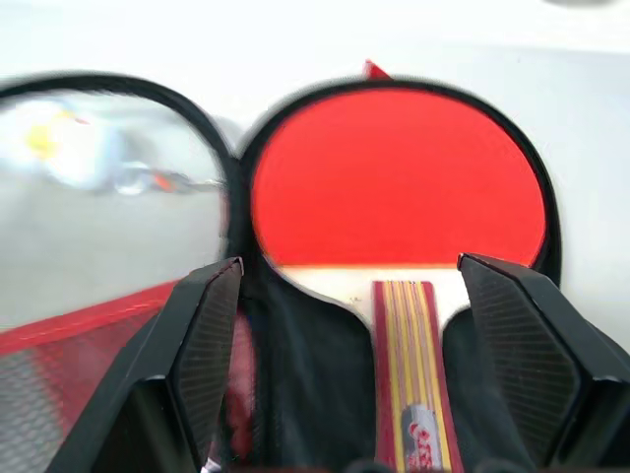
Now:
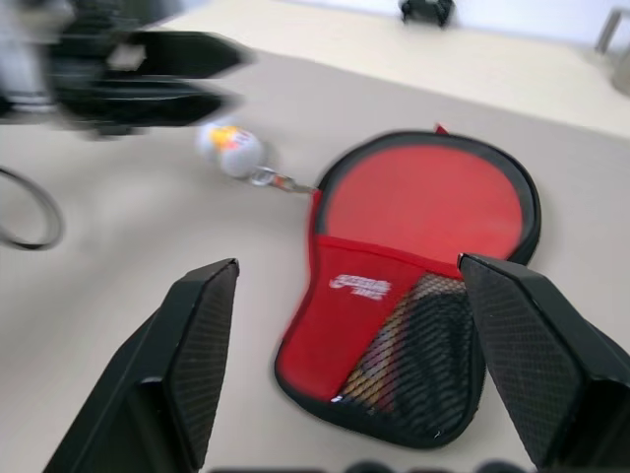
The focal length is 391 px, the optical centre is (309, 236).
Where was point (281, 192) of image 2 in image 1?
[169, 197]
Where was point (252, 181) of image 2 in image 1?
[119, 190]
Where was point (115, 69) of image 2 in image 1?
out of view
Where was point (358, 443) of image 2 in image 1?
out of view
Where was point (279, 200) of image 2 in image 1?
[172, 209]
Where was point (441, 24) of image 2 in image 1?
out of view
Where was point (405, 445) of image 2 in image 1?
out of view
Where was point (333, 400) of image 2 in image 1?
out of view
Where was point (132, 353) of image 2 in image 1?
on the gripper
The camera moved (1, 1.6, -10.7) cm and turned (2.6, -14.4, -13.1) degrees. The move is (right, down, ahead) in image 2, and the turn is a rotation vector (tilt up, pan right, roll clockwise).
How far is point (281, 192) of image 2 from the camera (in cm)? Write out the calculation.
Match in image 1: (169, 197)
Lens distortion: small
Corrected for the turn = (169, 197) rotated by (-2.6, 14.4, 13.1) degrees = (282, 198)
Shift in y = 198 - 192 = 6 px, too small to triangulate
Depth: about 35.7 cm
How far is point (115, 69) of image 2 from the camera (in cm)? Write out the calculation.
Match in image 1: out of view, so can't triangulate
Depth: about 23.3 cm
